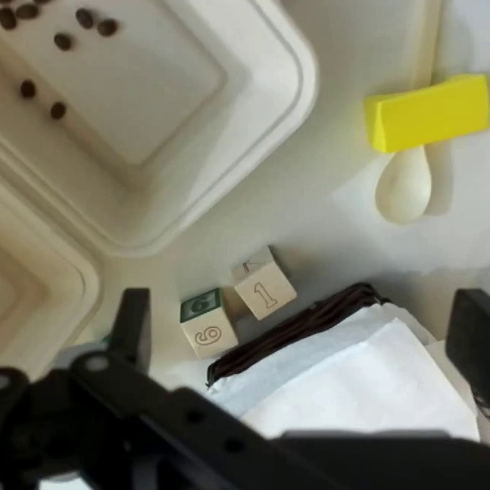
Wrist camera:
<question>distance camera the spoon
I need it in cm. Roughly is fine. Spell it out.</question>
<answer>Thirty-five centimetres</answer>
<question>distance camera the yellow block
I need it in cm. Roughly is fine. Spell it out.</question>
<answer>Thirty-one centimetres</answer>
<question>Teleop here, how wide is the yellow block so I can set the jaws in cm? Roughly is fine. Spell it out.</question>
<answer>Three centimetres</answer>
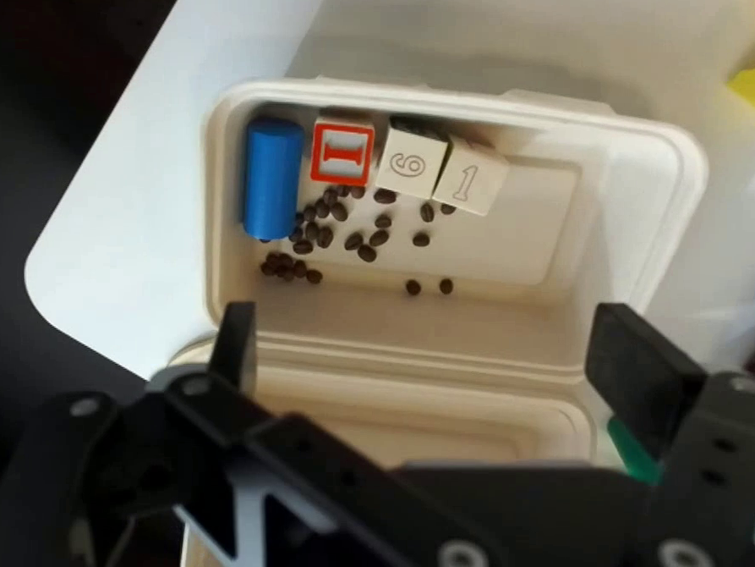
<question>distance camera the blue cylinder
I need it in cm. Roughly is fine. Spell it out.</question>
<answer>Thirty-two centimetres</answer>
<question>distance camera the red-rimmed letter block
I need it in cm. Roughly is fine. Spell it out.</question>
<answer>Thirty-one centimetres</answer>
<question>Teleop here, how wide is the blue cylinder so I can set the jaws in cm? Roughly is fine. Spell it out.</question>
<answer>Three centimetres</answer>
